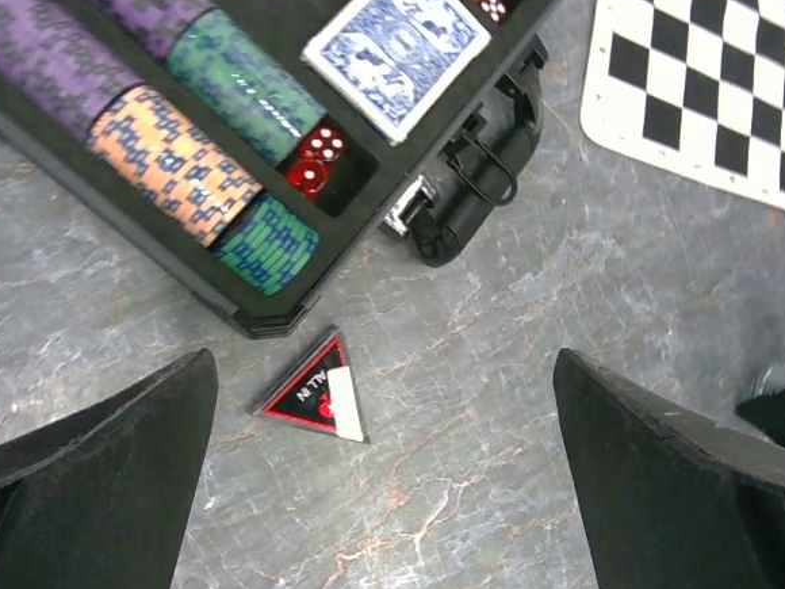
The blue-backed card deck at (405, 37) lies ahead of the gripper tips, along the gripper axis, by 21.9 centimetres.
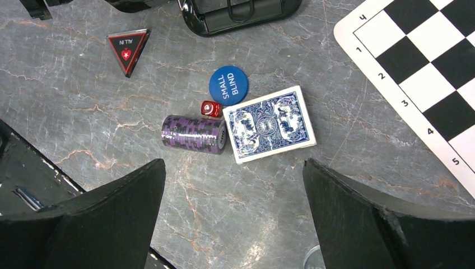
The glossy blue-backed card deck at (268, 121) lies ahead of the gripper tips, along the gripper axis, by 9.8 centimetres.
